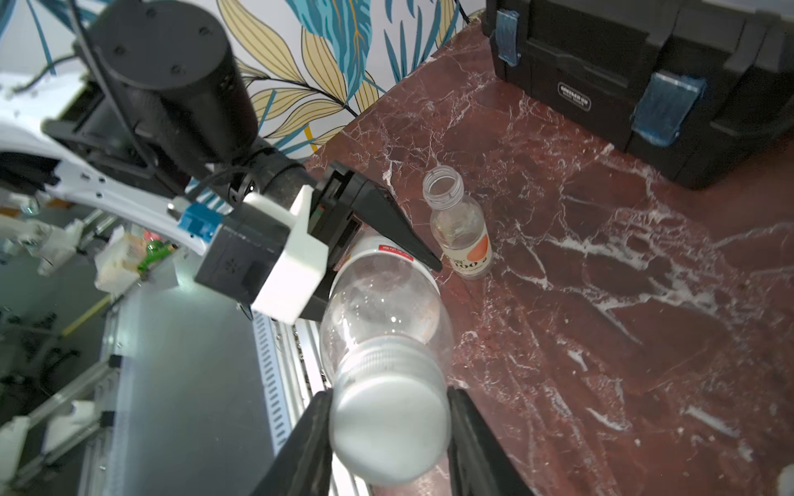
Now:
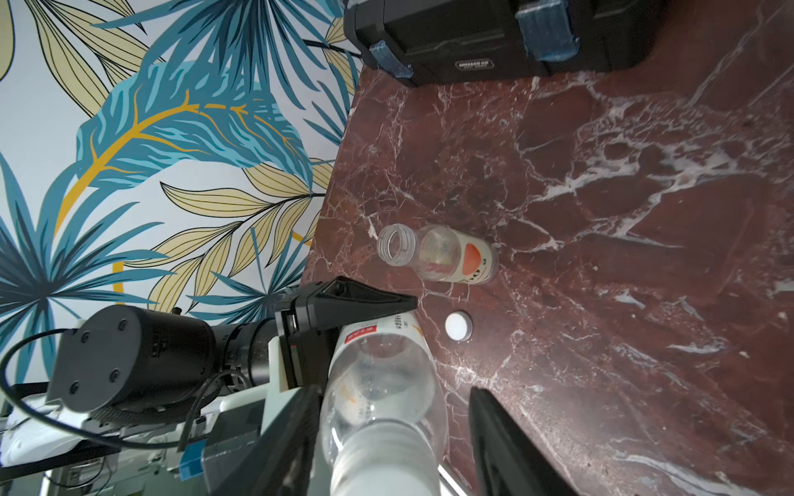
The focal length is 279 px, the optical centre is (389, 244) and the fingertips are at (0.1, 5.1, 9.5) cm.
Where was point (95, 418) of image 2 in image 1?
[133, 100]
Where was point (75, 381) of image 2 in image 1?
[123, 46]
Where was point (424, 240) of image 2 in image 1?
[463, 203]
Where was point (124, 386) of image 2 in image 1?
[182, 88]
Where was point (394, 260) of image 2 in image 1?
[432, 199]
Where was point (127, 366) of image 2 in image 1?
[195, 72]
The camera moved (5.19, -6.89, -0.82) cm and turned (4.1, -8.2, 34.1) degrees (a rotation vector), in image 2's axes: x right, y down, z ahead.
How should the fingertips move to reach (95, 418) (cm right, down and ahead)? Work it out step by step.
In image 1: (133, 100)
Lens distortion: small, but non-square pixels can throw off triangulation
Depth ≈ 15.9 cm
Right of the camera ≈ -16.8 cm
Down from the camera ≈ 9.3 cm
From the fingertips = (right, down, depth) - fingertips = (-16.8, 9.3, 15.9) - (0.1, 5.1, 9.5) = (-16.9, 4.2, 6.4) cm
Between the fingers? no
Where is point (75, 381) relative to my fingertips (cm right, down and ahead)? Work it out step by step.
In image 1: (123, 46)
Lens distortion: small, but non-square pixels can throw off triangulation
Depth ≈ 16.0 cm
Right of the camera ≈ -18.1 cm
Down from the camera ≈ 7.4 cm
From the fingertips = (right, down, depth) - fingertips = (-18.1, 7.4, 16.0) - (0.1, 5.1, 9.5) = (-18.2, 2.3, 6.5) cm
Between the fingers? no
